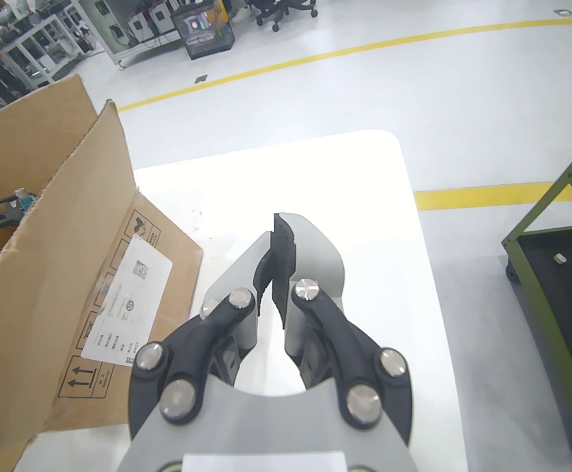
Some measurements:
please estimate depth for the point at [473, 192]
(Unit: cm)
100.1 cm.
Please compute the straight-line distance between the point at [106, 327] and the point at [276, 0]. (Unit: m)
3.275 m.
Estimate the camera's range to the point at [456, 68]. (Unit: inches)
56.3 in.
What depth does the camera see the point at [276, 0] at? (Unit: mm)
2346 mm.
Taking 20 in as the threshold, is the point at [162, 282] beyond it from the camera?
Nope.
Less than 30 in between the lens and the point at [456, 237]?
Nope.
